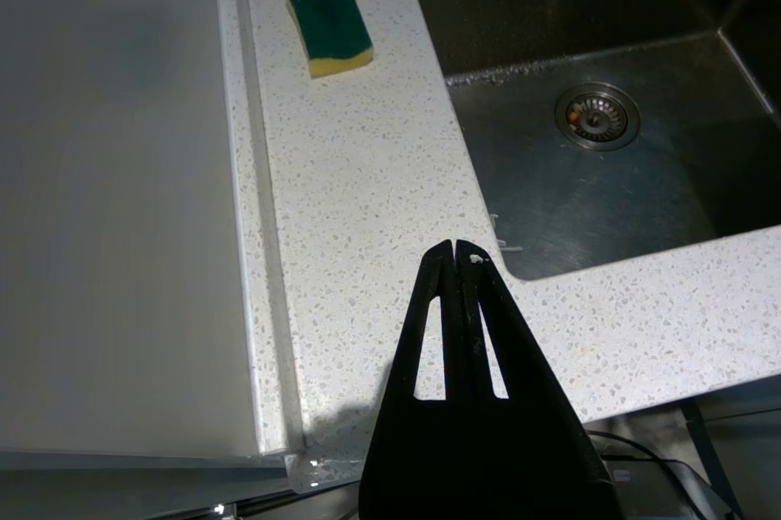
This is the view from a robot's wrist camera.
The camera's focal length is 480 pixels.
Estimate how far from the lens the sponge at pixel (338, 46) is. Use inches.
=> about 15.1in
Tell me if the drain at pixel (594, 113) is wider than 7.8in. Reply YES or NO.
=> NO
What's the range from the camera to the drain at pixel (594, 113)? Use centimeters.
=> about 65.5cm
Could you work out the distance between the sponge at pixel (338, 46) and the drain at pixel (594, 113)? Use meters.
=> about 0.411m
